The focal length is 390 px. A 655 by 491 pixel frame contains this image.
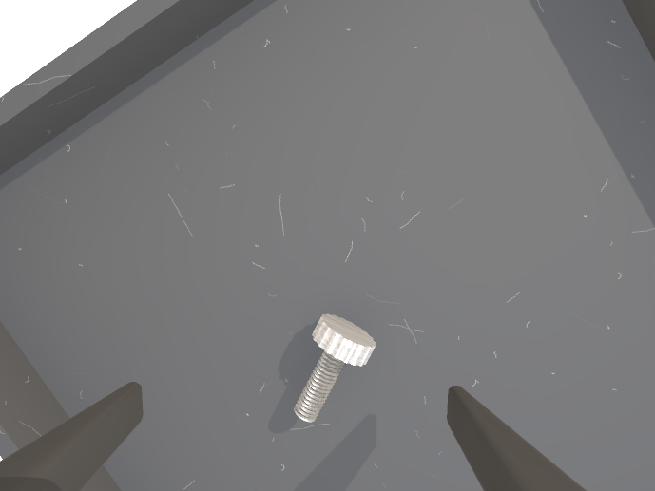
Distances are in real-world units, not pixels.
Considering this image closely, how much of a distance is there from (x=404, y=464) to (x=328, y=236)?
85 millimetres

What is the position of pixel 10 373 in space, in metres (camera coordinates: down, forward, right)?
(0.042, 0.129, -0.104)

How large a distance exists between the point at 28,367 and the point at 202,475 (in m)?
0.072

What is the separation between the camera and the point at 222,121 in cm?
12.6

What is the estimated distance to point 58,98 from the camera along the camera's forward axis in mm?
111

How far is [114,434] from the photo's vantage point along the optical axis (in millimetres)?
97

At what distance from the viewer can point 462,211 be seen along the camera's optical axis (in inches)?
5.01

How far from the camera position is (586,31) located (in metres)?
0.120

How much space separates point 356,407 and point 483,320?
0.172 feet

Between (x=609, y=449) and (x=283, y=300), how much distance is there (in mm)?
123

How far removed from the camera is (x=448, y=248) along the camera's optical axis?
129mm

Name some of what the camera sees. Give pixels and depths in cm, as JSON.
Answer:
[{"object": "tray", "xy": [350, 204], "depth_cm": 12.8}, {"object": "bolt", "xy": [341, 347], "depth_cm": 11.4}]

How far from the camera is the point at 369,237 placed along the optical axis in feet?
0.424

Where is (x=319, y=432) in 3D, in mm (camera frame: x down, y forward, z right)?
(65, 137, -3)

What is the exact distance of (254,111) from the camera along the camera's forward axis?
12.6cm
